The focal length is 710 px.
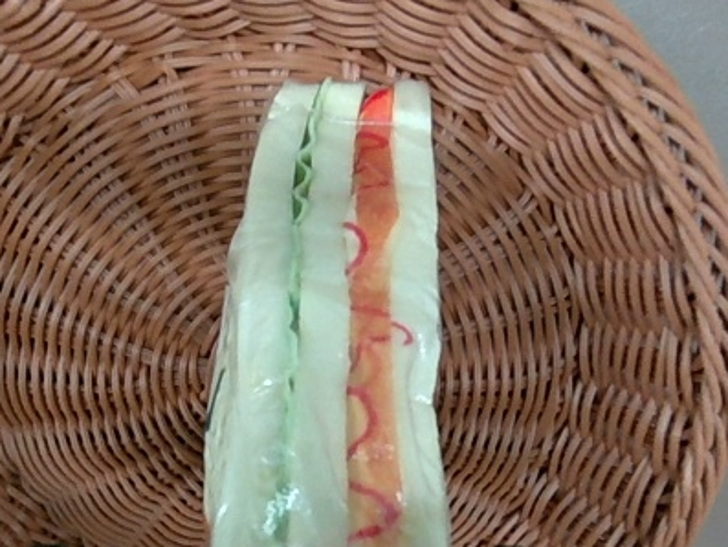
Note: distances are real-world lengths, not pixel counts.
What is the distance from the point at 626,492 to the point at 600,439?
0.020 m

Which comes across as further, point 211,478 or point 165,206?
point 165,206

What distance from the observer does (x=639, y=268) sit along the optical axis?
21.9cm

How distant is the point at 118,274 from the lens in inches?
9.54

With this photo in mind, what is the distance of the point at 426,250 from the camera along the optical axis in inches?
7.14

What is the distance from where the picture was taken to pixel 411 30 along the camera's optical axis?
0.679 feet

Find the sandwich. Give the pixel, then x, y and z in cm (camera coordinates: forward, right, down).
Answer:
[330, 373], at (15.7, -0.7, 2.2)

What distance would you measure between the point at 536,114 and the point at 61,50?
14.0 centimetres

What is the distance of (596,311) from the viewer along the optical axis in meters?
0.240

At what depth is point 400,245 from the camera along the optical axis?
0.179 m

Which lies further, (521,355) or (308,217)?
(521,355)

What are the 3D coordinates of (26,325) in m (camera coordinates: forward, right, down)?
(0.243, -0.118, 0.018)

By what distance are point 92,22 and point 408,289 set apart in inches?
4.75

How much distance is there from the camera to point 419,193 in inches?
7.52

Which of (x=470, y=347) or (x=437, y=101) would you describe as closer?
(x=437, y=101)

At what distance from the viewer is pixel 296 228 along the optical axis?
7.09 inches

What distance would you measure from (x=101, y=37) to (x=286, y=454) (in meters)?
0.140

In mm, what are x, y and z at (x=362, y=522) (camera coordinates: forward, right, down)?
(142, 0, 51)
